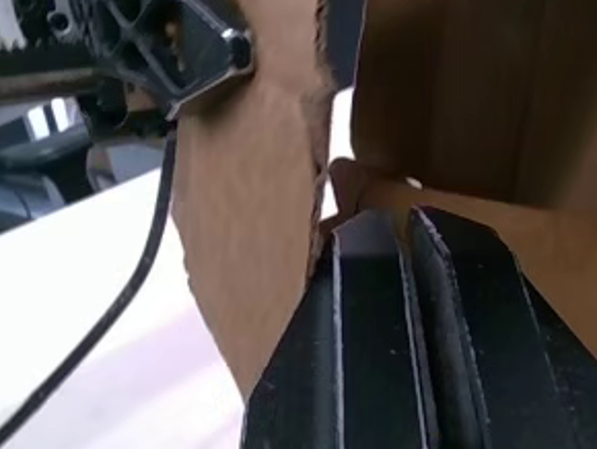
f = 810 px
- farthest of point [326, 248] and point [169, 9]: Point [169, 9]
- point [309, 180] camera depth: 3.6 in
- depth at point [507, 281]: 2.9 in
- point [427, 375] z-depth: 2.6 in
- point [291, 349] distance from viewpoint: 2.8 in
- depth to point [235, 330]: 4.6 in
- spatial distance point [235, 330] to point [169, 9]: 2.1 in
